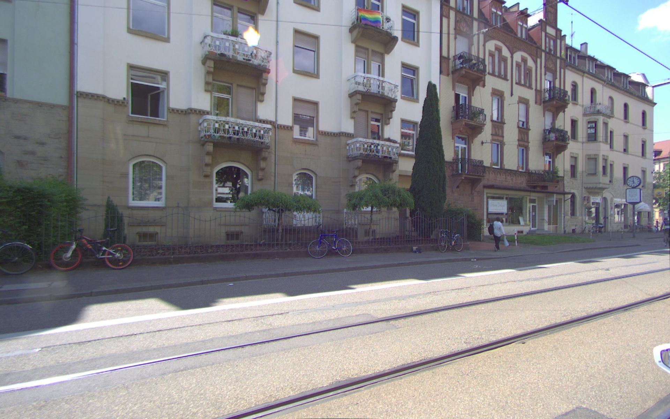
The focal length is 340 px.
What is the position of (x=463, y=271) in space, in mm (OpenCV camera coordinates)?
(3381, 1544, 9219)

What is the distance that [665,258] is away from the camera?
12745 millimetres

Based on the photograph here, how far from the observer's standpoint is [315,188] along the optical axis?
61.4 ft

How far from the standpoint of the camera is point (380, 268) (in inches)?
382

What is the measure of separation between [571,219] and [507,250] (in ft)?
75.1

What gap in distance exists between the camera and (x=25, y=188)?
26.3 ft

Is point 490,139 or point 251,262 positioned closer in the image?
point 251,262

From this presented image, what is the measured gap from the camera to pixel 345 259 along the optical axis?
10793 mm

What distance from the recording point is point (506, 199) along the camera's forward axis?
33.1 meters

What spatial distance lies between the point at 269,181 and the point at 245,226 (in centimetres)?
245

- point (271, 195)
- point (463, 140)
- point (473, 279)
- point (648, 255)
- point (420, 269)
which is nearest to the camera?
point (473, 279)

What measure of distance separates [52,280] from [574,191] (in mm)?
39173

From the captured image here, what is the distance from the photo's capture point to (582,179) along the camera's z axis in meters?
33.4

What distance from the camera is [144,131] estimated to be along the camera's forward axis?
14.5 metres

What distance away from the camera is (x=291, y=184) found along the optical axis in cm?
1824

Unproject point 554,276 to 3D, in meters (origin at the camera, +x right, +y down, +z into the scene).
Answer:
(5.52, 1.57, 8.74)

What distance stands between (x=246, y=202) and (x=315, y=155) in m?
6.43

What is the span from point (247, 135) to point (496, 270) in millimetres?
11302

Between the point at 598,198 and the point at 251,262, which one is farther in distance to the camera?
the point at 598,198

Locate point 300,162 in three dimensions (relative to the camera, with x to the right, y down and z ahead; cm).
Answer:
(-196, -250, 1826)

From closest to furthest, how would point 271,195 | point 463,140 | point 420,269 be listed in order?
point 420,269 < point 271,195 < point 463,140

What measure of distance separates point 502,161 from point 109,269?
27.1 m

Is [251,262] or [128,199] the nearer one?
[251,262]
